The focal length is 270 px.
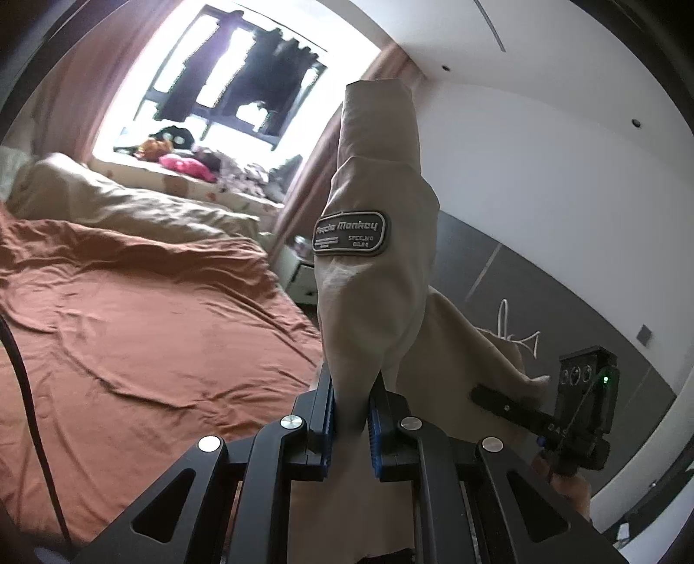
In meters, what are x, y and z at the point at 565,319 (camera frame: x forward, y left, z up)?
(1.011, -1.091, -0.099)

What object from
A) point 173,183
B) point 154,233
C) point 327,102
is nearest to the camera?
point 154,233

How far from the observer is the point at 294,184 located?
5.950 feet

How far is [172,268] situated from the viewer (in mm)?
803

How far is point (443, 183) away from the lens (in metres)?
1.568

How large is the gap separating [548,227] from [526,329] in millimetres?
570

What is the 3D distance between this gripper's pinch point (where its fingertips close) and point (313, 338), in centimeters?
83.1

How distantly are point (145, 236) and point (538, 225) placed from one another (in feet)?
6.227

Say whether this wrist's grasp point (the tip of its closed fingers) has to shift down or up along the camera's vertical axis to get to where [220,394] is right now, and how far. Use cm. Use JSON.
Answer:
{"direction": "down", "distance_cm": 17.6}

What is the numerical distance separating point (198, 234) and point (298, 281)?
0.810 metres

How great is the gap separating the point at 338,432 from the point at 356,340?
37 millimetres

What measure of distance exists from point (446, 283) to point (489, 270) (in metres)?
0.276

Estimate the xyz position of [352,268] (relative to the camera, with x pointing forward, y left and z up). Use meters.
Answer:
(0.096, -0.002, 0.011)

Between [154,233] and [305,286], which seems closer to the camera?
[154,233]

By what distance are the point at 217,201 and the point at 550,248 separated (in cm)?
203.6

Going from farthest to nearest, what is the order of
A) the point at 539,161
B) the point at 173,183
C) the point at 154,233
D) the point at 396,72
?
the point at 396,72
the point at 173,183
the point at 539,161
the point at 154,233

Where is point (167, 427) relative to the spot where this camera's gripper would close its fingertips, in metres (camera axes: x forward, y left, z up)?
(0.240, 0.333, -0.201)

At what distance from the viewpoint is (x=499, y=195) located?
1.309 metres

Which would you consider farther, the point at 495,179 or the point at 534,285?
the point at 495,179

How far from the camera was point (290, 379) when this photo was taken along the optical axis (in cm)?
69.5

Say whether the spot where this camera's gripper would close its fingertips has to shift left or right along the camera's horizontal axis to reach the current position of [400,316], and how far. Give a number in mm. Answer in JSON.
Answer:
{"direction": "right", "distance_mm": 19}

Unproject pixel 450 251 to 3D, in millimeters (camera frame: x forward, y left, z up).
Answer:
(1494, -612, 287)

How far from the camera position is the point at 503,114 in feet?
4.172

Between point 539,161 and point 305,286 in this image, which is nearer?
point 539,161

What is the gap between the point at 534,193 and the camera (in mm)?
1163

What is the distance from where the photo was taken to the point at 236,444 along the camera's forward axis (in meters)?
0.069

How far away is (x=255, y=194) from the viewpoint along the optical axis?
1.855 metres
